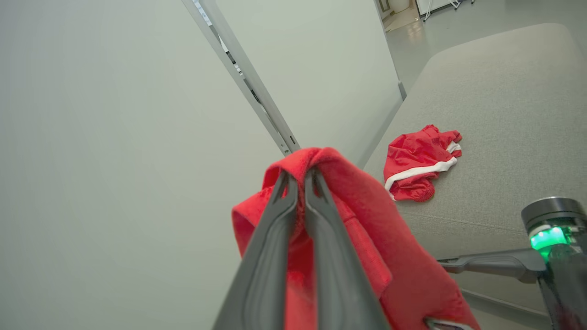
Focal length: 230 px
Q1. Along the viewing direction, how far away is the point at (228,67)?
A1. It's about 651mm away.

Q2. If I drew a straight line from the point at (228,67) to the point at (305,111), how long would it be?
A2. Estimated: 325mm.

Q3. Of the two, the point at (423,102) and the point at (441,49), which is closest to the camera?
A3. The point at (423,102).

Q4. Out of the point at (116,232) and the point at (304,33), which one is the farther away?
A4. The point at (304,33) lies farther out.

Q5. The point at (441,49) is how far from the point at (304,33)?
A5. Approximately 2337mm.

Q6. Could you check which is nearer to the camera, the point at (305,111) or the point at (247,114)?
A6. the point at (247,114)

